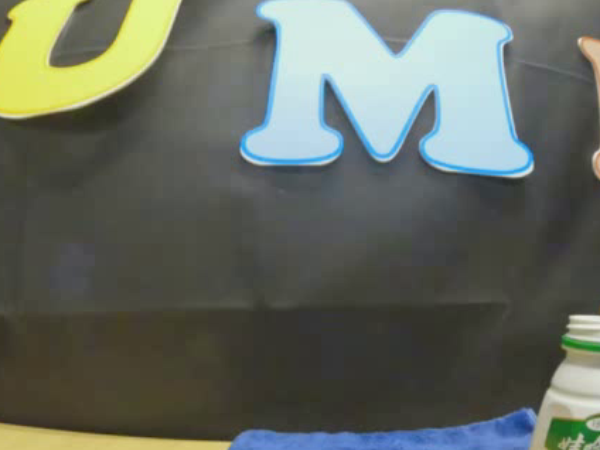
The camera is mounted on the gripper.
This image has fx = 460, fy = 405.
Q1. Not the pixel distance, the real one: how far is the point at (370,412) from the point at (217,128)?
[a] 30.7cm
[b] 46.8cm
[c] 108.6cm
[d] 71.3cm
A1. b

Q2. For the point at (304,13) and the point at (370,412), whose distance to the camera is larger?
[a] the point at (370,412)
[b] the point at (304,13)
A2. b

Q3. Please compute the straight-line distance between the point at (304,13) and the point at (391,364).
[a] 59.8cm
[b] 29.6cm
[c] 14.7cm
A3. a

Q4. If I'm looking through this camera, how far away is the point at (142,211)?
[a] 86.8cm
[b] 56.0cm
A4. b

Q5. please estimate depth for the point at (391,364)
[a] 34.1cm
[b] 21.1cm
[c] 55.0cm
A5. c

Q6. If you measured straight from the point at (142,211) to the point at (385,146) with a ruler, what would you get?
[a] 4.5cm
[b] 8.7cm
[c] 32.3cm
[d] 16.8cm
A6. c

